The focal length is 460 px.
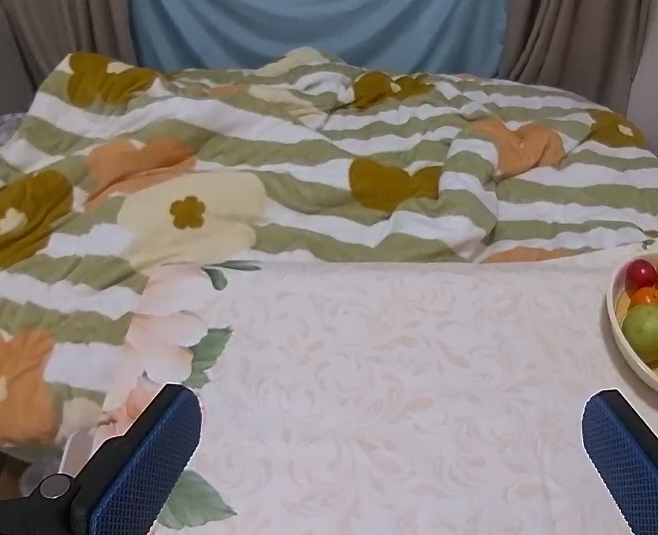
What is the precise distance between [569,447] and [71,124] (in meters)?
1.141

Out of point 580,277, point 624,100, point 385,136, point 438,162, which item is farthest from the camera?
point 624,100

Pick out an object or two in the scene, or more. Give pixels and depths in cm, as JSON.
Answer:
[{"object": "cream bowl", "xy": [656, 381], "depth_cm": 29.5}, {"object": "table", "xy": [397, 510], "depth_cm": 28.4}]

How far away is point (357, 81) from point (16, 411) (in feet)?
3.582

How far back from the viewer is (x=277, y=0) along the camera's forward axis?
4.380 feet

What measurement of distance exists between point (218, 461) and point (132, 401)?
3.77 inches

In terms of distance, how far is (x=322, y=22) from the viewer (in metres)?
1.387

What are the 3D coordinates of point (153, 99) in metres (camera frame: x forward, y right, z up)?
(0.925, -0.403, 0.367)

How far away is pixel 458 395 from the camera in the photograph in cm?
34.6

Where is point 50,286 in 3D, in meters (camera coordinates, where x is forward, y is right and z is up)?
(0.718, -0.509, -0.035)

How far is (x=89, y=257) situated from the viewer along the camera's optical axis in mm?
756

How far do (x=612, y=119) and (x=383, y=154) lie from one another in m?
0.694

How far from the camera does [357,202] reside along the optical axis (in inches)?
31.83

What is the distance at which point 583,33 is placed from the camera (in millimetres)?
1193

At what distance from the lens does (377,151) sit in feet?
3.145

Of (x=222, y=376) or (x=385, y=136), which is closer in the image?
(x=222, y=376)

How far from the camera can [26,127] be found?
2.943 feet
